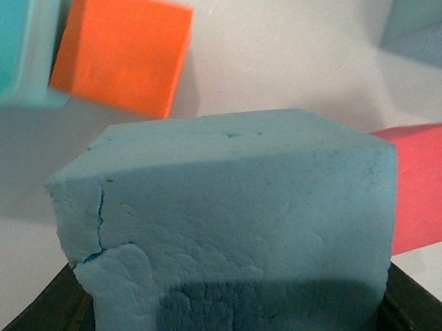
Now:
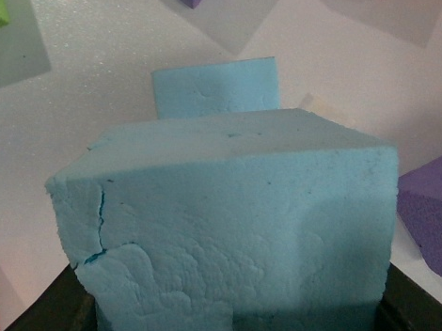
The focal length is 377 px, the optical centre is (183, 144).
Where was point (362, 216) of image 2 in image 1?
moved
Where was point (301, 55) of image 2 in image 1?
out of view
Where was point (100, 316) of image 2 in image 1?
on the gripper
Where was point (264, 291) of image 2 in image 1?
moved
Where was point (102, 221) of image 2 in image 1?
moved
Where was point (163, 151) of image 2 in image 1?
moved
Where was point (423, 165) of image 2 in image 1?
out of view
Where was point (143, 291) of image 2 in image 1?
moved
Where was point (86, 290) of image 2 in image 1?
on the gripper
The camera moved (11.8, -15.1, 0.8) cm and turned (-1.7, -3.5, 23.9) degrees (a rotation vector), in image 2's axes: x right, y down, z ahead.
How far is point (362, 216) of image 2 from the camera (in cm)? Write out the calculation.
Match in image 1: it moved, so can't triangulate
Depth by eye ~ 6.5 cm
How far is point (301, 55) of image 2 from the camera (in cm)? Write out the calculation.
Match in image 1: out of view, so can't triangulate
Depth by eye ~ 23.8 cm
